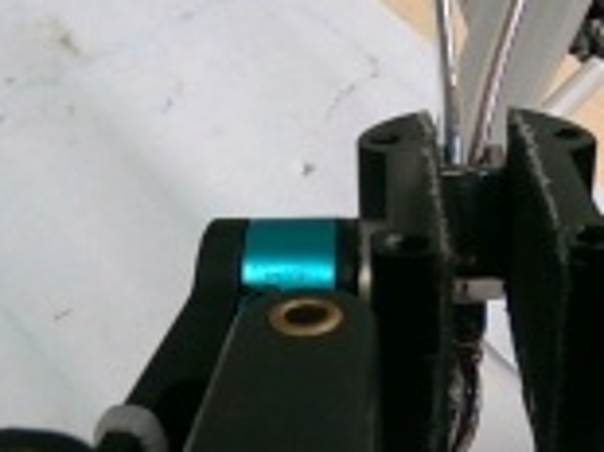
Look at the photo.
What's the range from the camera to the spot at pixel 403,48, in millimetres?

roughly 369 millimetres

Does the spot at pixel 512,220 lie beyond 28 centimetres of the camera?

no

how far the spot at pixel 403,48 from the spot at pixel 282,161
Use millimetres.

roughly 88 millimetres

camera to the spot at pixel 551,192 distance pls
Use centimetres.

roughly 9.6 centimetres

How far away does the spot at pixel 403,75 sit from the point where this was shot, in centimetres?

roughly 35.8 centimetres

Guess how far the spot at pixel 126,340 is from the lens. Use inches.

roughly 10.6 inches

